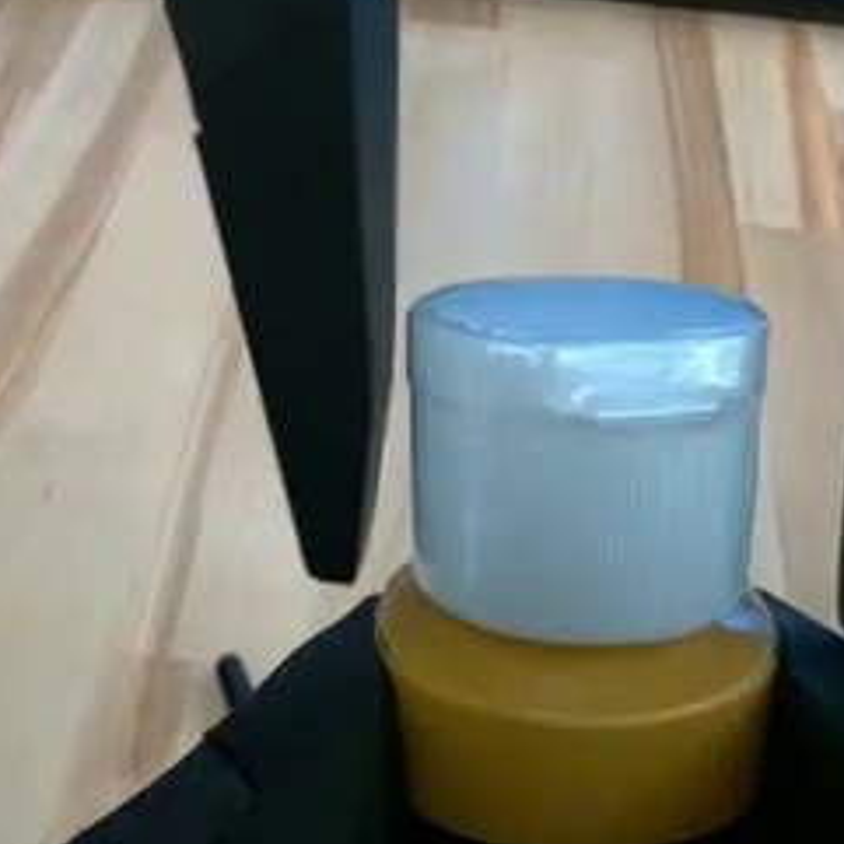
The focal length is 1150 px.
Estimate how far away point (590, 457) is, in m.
0.075
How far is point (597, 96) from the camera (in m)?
0.458
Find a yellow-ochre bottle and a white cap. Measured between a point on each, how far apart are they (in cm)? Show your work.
Yellow-ochre bottle: pixel (576, 635), depth: about 7.9 cm
White cap: pixel (583, 376), depth: about 7.3 cm
Gap in the image plane: about 1.8 cm
Depth gap = 7.9 - 7.3 = 0.6 cm
Distance = sqrt(gap in the image plane^2 + depth gap^2) = sqrt(1.8^2 + 0.6^2) = 1.9 cm
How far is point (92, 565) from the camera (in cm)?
29.9
